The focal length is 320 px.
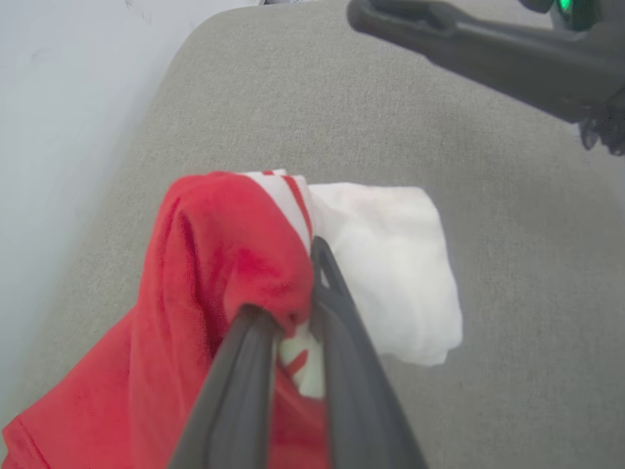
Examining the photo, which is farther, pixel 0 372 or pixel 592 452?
pixel 0 372

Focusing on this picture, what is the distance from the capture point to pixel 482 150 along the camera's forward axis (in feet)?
0.942

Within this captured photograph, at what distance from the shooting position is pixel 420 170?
285 mm

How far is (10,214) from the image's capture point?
1.227 feet

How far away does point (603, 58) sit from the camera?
0.091 m

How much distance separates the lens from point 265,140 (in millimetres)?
326

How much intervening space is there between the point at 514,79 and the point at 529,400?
20.8cm

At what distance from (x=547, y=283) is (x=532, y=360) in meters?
0.059

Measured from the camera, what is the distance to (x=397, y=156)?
29.5 centimetres

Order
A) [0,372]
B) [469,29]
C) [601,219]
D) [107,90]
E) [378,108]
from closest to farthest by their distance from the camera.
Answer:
[469,29], [601,219], [378,108], [0,372], [107,90]

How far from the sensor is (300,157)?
0.309 m

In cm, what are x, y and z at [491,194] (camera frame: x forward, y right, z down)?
(26.9, 15.2, -3.4)

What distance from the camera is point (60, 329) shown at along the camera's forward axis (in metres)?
0.289

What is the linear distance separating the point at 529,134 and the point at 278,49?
302 millimetres

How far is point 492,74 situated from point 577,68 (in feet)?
0.077

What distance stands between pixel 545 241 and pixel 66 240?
1.890ft

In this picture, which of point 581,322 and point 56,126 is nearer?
point 581,322

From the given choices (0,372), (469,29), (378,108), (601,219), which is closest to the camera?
(469,29)

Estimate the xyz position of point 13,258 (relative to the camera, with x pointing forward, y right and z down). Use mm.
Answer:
(383, -376, 31)

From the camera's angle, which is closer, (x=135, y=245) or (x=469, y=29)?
(x=469, y=29)

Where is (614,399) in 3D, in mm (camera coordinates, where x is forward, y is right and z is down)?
(207, 203, 111)

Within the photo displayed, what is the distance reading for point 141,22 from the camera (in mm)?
516

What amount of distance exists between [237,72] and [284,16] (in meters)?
0.123
